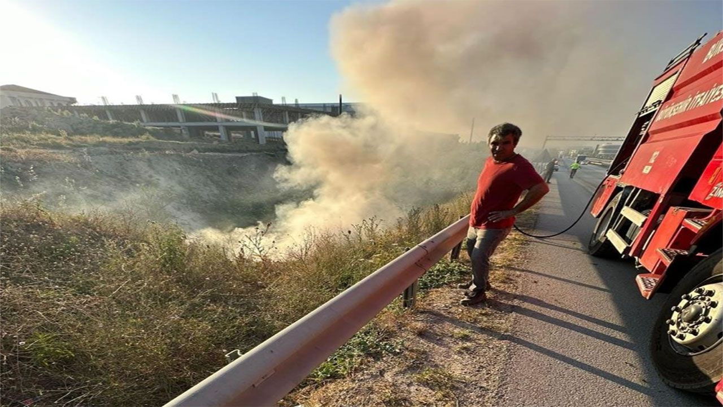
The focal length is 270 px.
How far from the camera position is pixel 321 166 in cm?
1678

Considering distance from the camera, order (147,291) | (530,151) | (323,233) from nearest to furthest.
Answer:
(147,291) < (323,233) < (530,151)

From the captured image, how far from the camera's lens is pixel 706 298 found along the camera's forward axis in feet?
5.69

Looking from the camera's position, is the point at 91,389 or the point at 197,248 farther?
the point at 197,248

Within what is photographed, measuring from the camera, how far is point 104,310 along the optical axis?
2.23 meters

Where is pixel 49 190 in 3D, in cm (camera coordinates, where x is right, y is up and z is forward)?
(-1054, 45, 905)

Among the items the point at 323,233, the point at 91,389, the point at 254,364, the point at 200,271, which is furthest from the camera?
the point at 323,233

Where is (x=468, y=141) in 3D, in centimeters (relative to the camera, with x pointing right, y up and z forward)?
(998, 577, 2498)

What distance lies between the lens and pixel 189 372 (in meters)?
1.93

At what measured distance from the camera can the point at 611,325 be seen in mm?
2383

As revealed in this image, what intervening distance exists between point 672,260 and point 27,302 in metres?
5.12

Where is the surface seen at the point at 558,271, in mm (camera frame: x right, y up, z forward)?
(2619, -903, 3555)

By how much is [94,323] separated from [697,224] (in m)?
4.61

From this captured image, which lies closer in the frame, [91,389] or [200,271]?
[91,389]

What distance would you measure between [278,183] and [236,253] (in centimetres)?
1612

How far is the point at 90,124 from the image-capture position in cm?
2323

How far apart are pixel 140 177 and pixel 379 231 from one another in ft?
51.4

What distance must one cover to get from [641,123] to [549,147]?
168 feet

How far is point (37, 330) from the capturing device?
6.51 ft

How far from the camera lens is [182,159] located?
18.2 meters

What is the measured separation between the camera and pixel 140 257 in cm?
313

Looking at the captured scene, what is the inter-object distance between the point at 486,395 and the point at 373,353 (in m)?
0.76

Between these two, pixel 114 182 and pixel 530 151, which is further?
pixel 530 151
